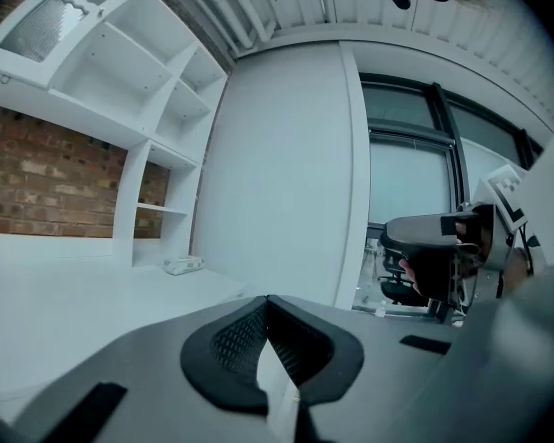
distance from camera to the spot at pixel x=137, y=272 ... 39.3 cm
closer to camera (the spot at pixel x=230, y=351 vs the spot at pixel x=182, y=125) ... the spot at pixel x=230, y=351
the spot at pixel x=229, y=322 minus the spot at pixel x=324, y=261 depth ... -72.8 cm
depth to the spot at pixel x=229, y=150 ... 102.2 cm
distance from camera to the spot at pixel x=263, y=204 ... 91.3 cm
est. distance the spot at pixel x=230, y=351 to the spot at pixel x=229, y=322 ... 1.7 cm
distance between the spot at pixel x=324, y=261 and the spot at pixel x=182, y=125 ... 115.7 cm
